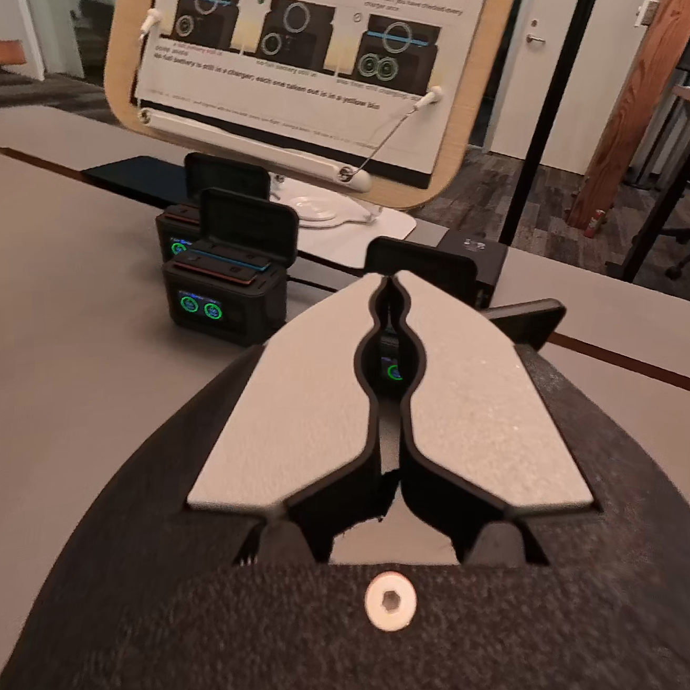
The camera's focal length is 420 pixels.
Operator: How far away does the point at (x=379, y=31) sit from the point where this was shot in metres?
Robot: 0.301
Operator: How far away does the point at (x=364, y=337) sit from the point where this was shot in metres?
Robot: 0.099
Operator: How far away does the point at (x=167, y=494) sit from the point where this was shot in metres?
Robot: 0.071
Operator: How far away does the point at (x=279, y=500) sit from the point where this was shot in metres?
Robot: 0.068
